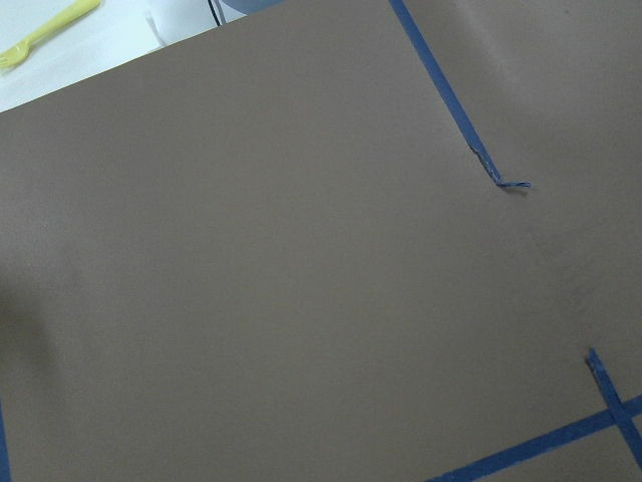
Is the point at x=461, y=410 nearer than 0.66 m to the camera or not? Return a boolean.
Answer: true
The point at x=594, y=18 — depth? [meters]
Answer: 0.378 m
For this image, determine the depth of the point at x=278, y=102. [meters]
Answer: 0.390 m
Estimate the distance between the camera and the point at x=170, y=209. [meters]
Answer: 0.373 m
